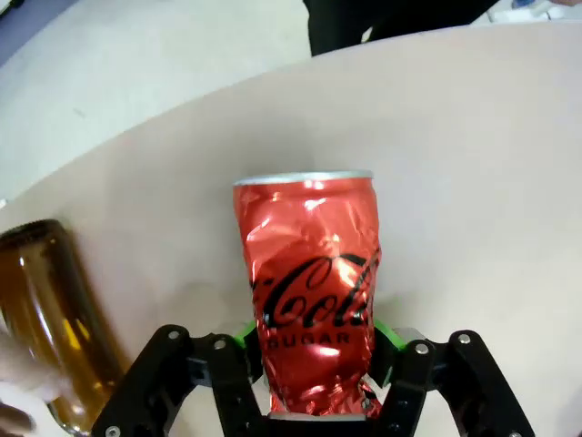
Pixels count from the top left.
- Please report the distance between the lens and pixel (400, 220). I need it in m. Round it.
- Approx. 0.16 meters.
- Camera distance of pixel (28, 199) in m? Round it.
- Approx. 0.16 meters.
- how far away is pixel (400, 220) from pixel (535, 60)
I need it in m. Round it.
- Approx. 0.15 meters.
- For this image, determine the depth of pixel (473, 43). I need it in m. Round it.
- Approx. 0.15 meters.
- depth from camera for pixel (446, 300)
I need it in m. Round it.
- Approx. 0.17 meters.
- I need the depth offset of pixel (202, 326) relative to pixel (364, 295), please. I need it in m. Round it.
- Approx. 0.06 meters.
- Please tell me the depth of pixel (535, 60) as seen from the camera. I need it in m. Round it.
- Approx. 0.15 meters.
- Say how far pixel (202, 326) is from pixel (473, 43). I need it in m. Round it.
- Approx. 0.23 meters.
